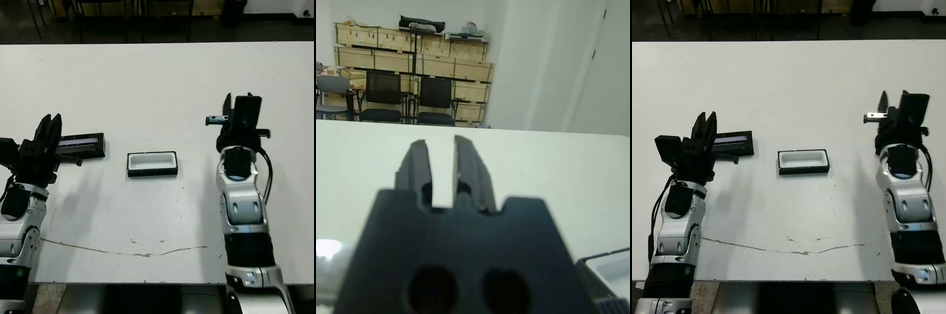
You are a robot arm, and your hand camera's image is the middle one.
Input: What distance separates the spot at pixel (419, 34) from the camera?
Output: 296.1 centimetres
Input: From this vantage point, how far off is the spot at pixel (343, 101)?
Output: 230.3 centimetres
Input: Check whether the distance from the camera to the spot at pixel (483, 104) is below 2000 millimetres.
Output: no
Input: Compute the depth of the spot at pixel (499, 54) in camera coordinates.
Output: 294.5 centimetres
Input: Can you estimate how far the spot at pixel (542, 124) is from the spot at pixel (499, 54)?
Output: 131.4 centimetres
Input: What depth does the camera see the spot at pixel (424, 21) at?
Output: 293.7 centimetres
